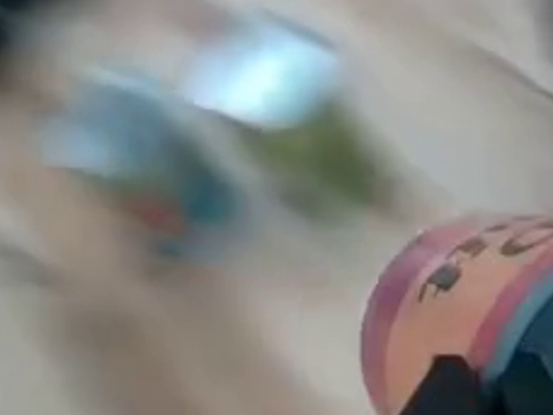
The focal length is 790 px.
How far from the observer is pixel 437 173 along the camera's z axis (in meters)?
0.47

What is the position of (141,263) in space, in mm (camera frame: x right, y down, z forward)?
(-83, 36, 514)

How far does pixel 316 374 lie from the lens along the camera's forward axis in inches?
16.79

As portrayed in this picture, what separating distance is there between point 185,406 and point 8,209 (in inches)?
8.78

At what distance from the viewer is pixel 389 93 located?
0.51 meters

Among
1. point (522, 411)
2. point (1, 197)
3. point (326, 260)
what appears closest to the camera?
point (522, 411)

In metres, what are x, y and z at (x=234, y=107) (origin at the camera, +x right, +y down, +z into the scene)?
(-0.020, -0.051, 0.422)

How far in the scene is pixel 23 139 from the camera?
2.035 ft

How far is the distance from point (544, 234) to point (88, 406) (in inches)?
15.83

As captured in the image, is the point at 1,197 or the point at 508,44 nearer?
the point at 508,44

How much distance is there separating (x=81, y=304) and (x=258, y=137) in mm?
175

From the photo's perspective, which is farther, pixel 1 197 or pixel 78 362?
pixel 1 197

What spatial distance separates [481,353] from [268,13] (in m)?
0.52

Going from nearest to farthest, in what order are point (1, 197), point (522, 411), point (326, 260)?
point (522, 411) → point (326, 260) → point (1, 197)

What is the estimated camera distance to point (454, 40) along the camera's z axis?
51.7 centimetres

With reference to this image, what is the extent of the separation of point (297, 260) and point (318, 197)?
0.04 meters

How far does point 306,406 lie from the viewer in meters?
0.42

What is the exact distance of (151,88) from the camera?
17.74 inches

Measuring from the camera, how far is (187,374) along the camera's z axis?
18.01 inches

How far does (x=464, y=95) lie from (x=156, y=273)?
22.3cm

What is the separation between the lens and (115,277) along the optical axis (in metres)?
0.52

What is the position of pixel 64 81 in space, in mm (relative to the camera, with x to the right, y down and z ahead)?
(-159, -96, 639)
